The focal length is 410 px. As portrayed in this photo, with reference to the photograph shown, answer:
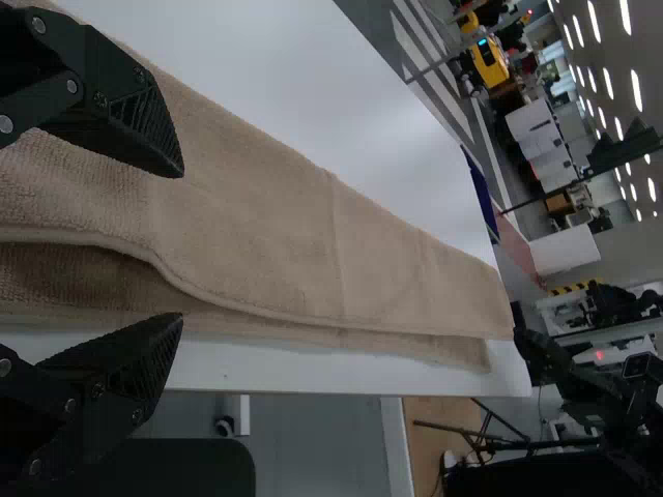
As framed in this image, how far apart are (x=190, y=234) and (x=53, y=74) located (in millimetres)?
154

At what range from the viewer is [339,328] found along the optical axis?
0.354 metres

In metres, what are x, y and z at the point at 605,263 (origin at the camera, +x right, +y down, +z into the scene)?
(4.086, 0.283, 5.996)

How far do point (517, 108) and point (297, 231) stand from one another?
8590 mm

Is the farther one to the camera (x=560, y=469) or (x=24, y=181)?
(x=560, y=469)

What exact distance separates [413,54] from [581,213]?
5149mm

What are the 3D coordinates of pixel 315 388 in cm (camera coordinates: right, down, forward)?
(-1.2, 11.1, 31.2)

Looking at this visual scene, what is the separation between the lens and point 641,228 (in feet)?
19.091

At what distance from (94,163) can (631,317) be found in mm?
3817

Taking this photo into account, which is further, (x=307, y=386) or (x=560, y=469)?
(x=560, y=469)

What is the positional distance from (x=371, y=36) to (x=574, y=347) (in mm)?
3196

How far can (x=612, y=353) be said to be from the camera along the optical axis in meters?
5.624

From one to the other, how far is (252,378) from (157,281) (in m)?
0.090

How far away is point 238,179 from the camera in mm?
309

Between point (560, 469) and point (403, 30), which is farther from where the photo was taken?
point (403, 30)

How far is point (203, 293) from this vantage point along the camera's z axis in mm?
246

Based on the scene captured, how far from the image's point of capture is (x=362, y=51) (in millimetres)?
676

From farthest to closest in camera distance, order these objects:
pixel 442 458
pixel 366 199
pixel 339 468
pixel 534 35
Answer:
pixel 534 35 → pixel 442 458 → pixel 339 468 → pixel 366 199

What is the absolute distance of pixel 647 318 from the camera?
2934 mm

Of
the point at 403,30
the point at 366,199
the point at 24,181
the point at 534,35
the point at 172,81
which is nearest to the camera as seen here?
the point at 24,181

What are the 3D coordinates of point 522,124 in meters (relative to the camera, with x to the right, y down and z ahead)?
(3.607, -2.256, 7.603)

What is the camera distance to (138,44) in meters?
0.292

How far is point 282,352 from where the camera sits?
29.6 cm
